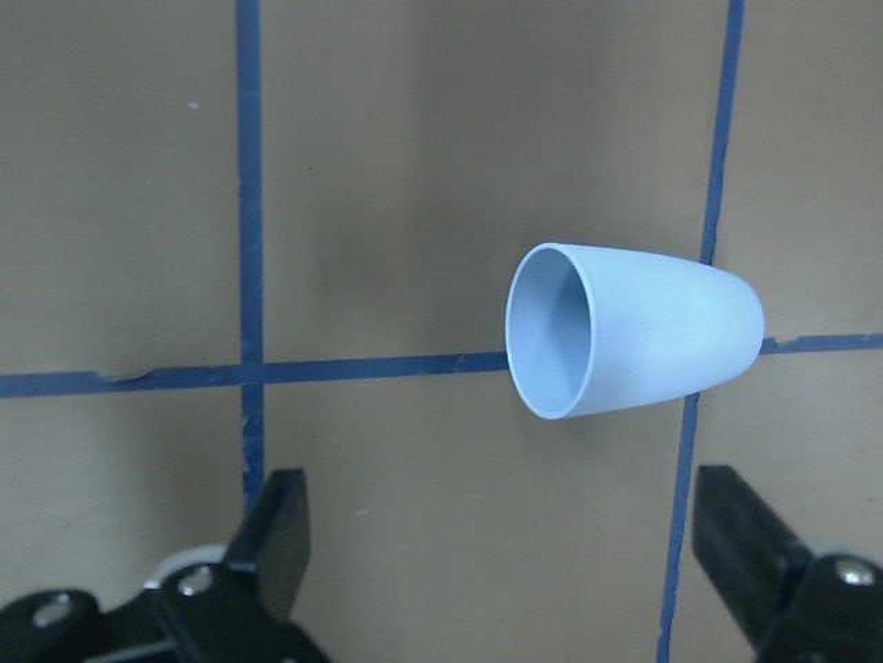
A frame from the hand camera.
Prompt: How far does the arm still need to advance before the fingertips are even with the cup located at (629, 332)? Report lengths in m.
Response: ~0.104 m

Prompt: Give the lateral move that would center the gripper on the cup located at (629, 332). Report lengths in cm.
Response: Right by 5.6 cm

